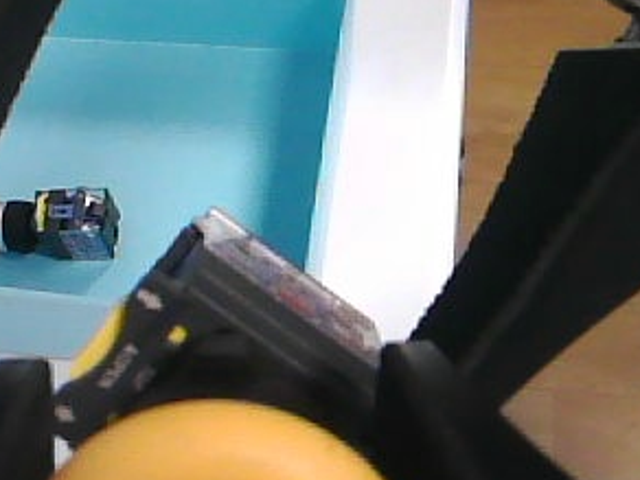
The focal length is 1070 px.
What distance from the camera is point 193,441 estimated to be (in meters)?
0.096

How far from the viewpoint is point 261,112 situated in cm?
65.4

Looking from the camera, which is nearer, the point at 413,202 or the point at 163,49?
the point at 413,202

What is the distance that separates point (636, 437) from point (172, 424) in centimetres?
139.5

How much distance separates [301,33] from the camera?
2.173ft

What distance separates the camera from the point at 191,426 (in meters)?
0.098

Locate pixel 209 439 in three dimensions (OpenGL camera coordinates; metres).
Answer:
(-0.010, -0.017, -0.096)

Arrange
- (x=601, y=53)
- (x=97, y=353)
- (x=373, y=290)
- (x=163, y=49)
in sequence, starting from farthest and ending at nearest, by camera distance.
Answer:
(x=163, y=49) → (x=373, y=290) → (x=601, y=53) → (x=97, y=353)

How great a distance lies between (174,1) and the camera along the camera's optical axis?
64.8cm

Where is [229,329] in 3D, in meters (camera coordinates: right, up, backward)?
(-0.011, -0.010, -0.125)

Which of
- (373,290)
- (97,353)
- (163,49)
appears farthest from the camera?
(163,49)

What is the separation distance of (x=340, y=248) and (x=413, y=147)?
7.9 cm

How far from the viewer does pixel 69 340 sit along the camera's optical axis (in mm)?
553

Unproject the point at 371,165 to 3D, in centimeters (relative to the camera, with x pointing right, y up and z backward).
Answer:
(3.0, 4.4, -63.7)

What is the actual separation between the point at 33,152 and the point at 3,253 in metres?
0.072

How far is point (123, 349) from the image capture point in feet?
0.402

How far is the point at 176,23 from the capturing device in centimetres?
66.5

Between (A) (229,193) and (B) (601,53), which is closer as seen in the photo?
(B) (601,53)

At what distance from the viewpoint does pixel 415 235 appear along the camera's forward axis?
61.6 cm

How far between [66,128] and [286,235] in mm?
158

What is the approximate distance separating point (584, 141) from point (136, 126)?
0.524 meters

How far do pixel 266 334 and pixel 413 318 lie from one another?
47.2 centimetres

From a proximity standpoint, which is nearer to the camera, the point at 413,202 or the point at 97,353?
the point at 97,353
